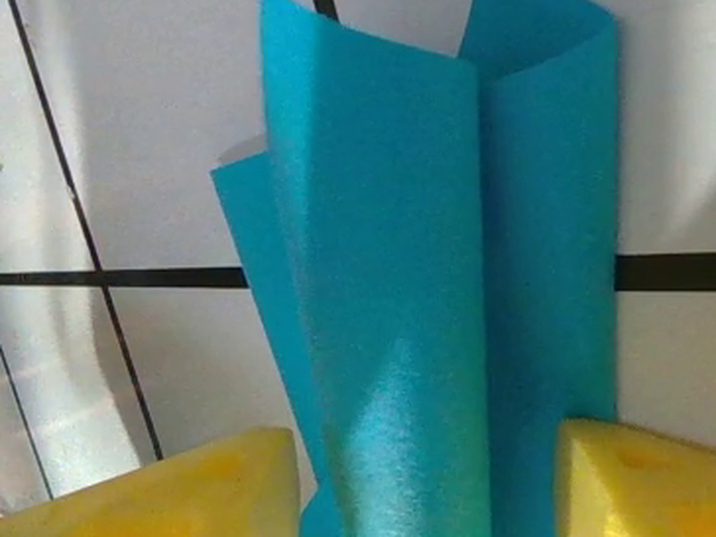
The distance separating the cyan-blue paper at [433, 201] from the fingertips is 0.037 m.
